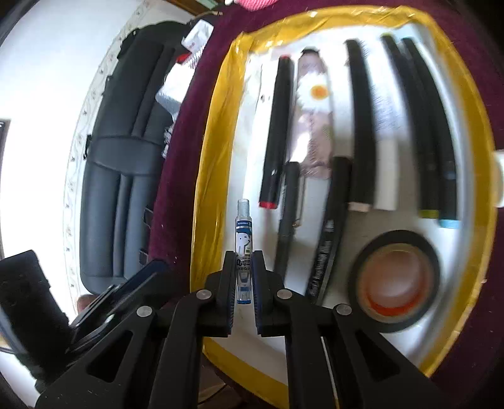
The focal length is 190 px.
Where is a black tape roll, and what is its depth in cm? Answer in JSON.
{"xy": [397, 280], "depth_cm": 7.8}
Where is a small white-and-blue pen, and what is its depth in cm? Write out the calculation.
Pixel: (243, 249)
Edges: (243, 198), (243, 304)
Span in pixels = 304 - 198 = 106 px
Real span ≈ 7.1 cm
Distance from the camera = focal length · real span / span in pixels = 190 · 7.1 / 106 = 12.7 cm
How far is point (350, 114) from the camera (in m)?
0.105
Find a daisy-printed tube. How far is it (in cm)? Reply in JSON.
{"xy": [315, 104], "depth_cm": 11.6}
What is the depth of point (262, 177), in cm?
14.6
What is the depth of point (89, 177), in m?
0.777
